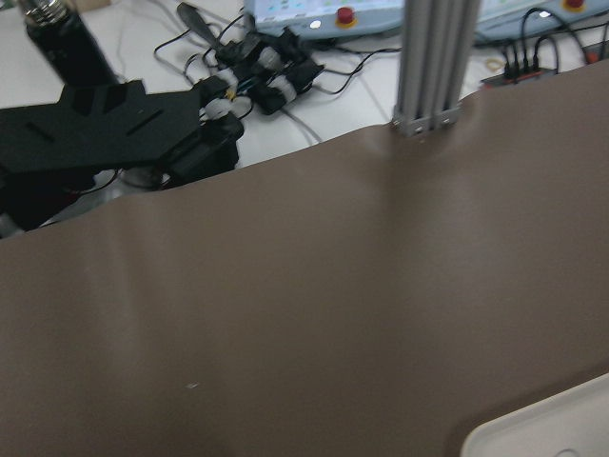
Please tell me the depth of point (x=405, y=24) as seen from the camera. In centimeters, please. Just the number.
38.9
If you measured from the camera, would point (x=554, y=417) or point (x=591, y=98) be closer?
point (x=554, y=417)
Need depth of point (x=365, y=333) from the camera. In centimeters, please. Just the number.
38.8
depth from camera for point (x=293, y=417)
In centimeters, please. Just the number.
35.9
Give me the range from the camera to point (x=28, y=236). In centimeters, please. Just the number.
47.4
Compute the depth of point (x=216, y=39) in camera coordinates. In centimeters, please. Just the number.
70.6
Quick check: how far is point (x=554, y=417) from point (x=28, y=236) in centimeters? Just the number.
52.5
